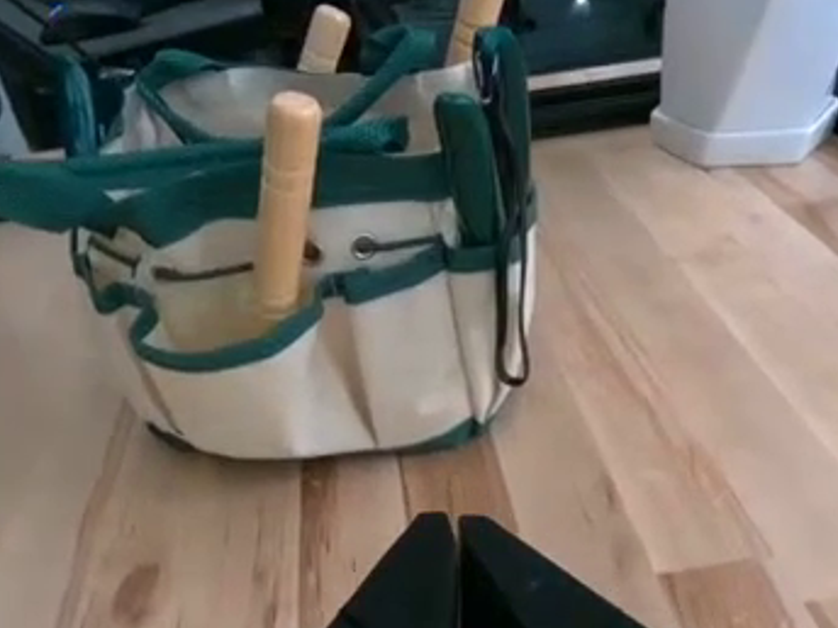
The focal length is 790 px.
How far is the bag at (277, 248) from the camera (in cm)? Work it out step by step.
True size ≈ 18.0 cm
Edge pixels: (74, 263), (531, 231)
Apparent size = √((531 − 74)² + (263 − 231)²) = 458 px
Distance = focal length × true size / apparent size = 790 × 18.0 / 458 = 31.0 cm
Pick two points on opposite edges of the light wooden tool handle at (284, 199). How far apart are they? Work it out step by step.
True size ≈ 8.0 cm
Edge pixels: (271, 322), (297, 92)
Apparent size = √((297 − 271)² + (322 − 92)²) = 231 px
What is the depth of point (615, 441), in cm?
34.9
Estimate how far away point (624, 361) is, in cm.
39.4
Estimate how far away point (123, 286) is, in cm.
30.0
